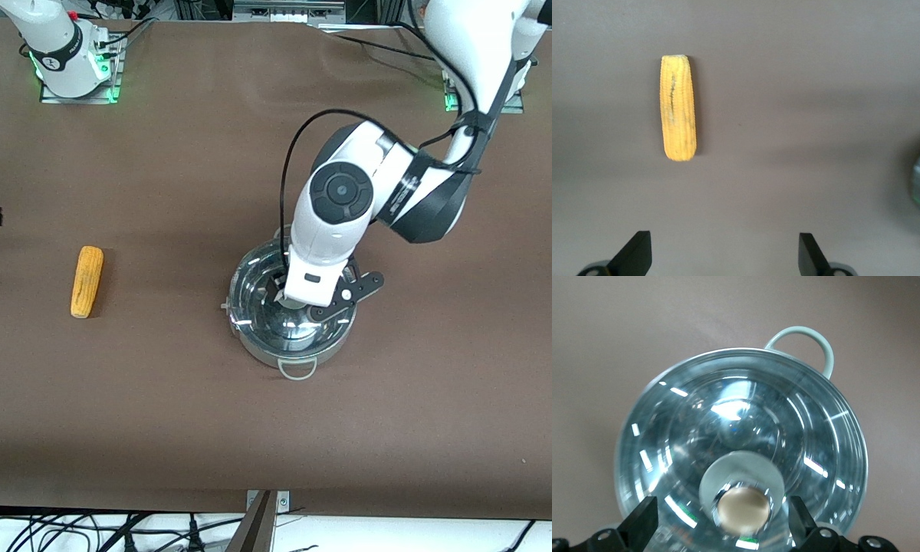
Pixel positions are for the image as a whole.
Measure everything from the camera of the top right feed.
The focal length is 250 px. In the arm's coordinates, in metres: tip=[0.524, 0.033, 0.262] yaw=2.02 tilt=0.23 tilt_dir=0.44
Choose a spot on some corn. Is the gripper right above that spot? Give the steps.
Corn: pixel (677, 108)
Spot straight below the gripper: (735, 128)
Offset right in the image ≈ -0.080 m
Offset up in the image ≈ 0.043 m
Image right, in the arm's axes = (cos(yaw), sin(yaw)) = (cos(2.02), sin(2.02)) = (-0.434, 0.901)
Image up, in the arm's axes = (-sin(yaw), cos(yaw)) = (-0.901, -0.434)
Move = offset right × image right + offset up × image up = -0.080 × (-0.434, 0.901) + 0.043 × (-0.901, -0.434) = (-0.004, -0.091) m
New position = tip + move = (0.524, 0.033) + (-0.004, -0.091) = (0.520, -0.058) m
Length of the move = √((-0.004)² + (-0.091)²) = 0.091 m
Lined up (within 0.02 m)? 0.091 ≥ 0.02, so no
